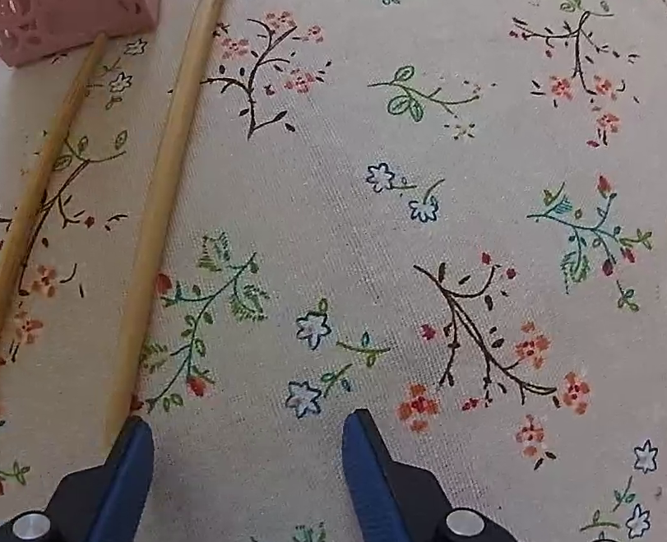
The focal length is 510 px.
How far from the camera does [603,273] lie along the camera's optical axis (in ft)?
0.448

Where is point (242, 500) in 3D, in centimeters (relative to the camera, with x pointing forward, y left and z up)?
(11.7, 2.2, -5.8)

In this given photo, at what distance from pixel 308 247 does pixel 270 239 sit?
11 millimetres

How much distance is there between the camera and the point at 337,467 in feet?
0.393

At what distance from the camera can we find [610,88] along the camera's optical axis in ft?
0.522

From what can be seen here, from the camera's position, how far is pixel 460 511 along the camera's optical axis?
8.0 centimetres

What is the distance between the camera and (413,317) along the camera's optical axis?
132mm

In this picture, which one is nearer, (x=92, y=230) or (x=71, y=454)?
(x=71, y=454)

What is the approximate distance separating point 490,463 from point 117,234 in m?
0.123

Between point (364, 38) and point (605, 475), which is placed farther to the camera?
point (364, 38)

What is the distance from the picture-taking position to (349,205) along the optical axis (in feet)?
0.468

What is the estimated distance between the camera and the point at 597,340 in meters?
0.130

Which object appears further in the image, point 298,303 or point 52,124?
point 52,124

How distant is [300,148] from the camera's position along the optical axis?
0.149 metres

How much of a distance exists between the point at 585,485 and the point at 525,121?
11.1 centimetres

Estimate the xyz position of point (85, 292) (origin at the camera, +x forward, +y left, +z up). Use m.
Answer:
(0.135, 0.072, -0.006)

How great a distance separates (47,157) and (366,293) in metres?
0.114

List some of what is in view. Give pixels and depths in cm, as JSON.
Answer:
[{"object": "round table", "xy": [627, 132], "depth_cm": 15.3}, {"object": "loose chopstick", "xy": [168, 172], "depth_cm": 14.5}, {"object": "held chopstick", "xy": [10, 288], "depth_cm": 13.5}]
